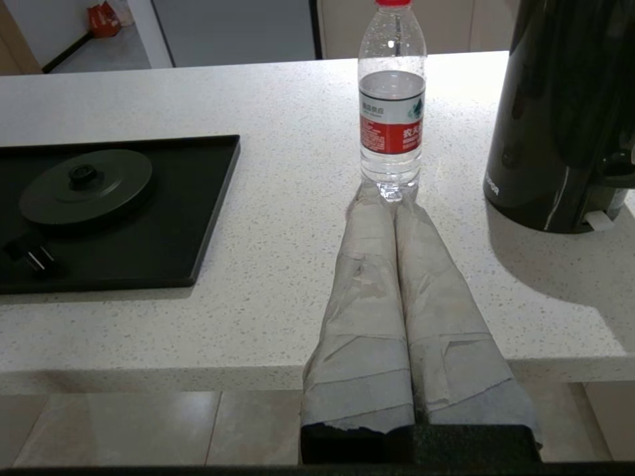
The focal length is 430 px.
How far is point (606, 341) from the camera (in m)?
0.330
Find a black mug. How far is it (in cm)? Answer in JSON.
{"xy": [619, 74], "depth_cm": 29.9}
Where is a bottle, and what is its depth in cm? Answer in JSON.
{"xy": [393, 52], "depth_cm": 35.6}
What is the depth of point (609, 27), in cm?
28.3
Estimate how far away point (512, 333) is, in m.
0.336
